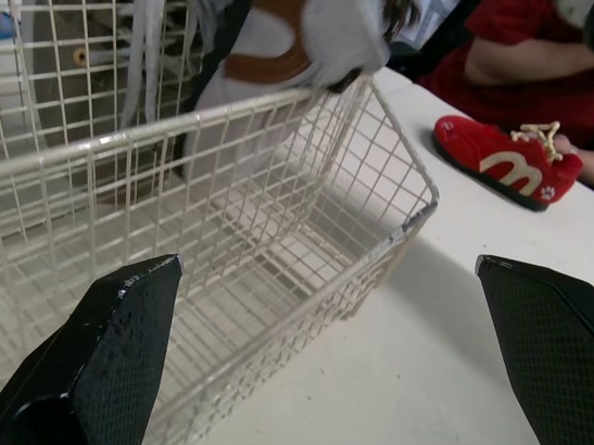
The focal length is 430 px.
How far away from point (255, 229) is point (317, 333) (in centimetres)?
8.5

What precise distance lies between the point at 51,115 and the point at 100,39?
53mm

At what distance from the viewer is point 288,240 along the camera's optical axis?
30.8 centimetres

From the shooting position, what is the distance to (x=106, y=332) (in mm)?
63

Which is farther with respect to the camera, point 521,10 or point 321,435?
point 521,10

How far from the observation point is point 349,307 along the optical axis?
0.273 meters

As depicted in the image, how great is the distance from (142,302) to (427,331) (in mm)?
248

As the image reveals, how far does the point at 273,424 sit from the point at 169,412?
0.340 ft

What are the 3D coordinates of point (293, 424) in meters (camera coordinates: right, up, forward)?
(-0.001, -0.103, 0.214)

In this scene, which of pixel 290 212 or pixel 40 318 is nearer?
pixel 40 318

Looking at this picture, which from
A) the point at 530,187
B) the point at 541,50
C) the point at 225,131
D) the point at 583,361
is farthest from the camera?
the point at 541,50

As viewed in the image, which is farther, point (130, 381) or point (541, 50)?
point (541, 50)

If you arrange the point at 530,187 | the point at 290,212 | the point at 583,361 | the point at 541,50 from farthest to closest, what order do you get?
the point at 541,50 > the point at 530,187 > the point at 290,212 > the point at 583,361

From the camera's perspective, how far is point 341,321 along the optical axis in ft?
0.893

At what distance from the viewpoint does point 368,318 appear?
280 mm

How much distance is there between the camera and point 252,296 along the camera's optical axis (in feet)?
0.866

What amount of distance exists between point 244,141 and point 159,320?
11.3 cm

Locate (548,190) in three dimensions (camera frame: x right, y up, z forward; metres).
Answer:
(0.269, 0.034, 0.457)

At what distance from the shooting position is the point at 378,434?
0.224 meters

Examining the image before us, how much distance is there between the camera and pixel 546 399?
0.074 metres

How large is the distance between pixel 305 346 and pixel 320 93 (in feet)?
0.472

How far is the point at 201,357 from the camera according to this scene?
224 millimetres

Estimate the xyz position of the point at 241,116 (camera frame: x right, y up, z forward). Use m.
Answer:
(-0.021, 0.040, 0.162)
